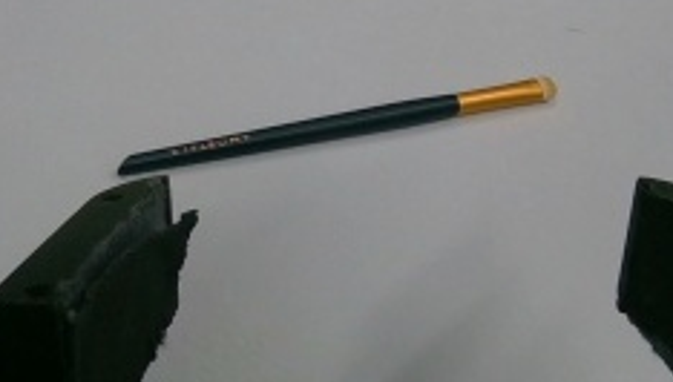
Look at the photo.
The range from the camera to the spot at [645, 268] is 3.6 inches.
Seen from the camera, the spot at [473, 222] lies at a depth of 7.4 inches.
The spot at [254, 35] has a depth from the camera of 8.7 inches.
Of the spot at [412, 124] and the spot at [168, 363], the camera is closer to the spot at [168, 363].
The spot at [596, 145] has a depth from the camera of 8.5 inches.
